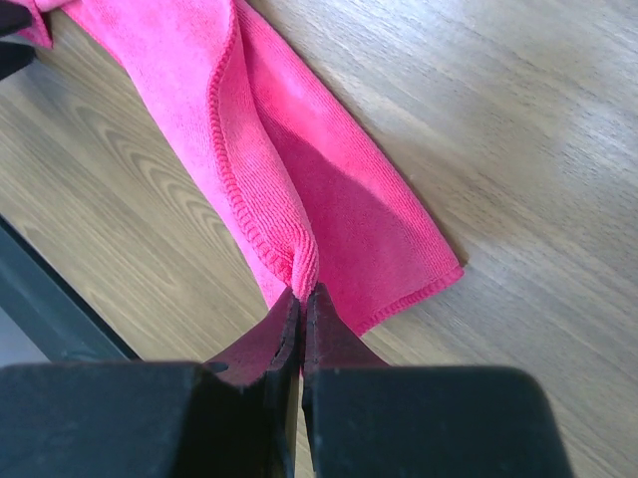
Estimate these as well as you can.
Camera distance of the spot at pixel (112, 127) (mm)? The depth is 295 mm.
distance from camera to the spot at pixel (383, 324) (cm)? Looks like 23.5 cm.
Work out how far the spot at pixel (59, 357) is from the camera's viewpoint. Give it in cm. That's 45.8 cm.
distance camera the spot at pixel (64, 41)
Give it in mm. It's 291 mm away.
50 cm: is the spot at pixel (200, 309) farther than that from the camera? nope
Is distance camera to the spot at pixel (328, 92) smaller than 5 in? nope
